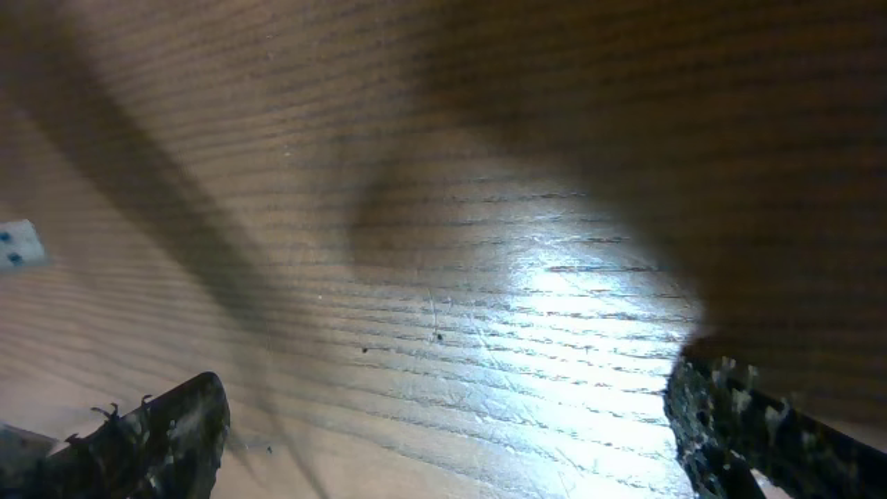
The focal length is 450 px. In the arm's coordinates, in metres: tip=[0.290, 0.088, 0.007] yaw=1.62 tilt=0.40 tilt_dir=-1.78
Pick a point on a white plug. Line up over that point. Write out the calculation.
White plug: at (22, 254)
Where the gripper would land: (472, 358)
Error right in the image ≈ -0.207 m
Error up in the image ≈ -0.003 m
Image right, in the arm's axes = (cos(yaw), sin(yaw)) = (cos(1.62), sin(1.62)) = (-0.049, 0.999)
Image up, in the arm's axes = (-sin(yaw), cos(yaw)) = (-0.999, -0.049)
Move = error right × image right + error up × image up = -0.207 × (-0.049, 0.999) + (-0.003) × (-0.999, -0.049) = (0.013, -0.207) m
New position = tip + move = (0.290, 0.088) + (0.013, -0.207) = (0.303, -0.119) m
Distance to move = √(0.013² + (-0.207)²) = 0.207 m
Lined up already (within 0.02 m)? 0.207 ≥ 0.02, so no
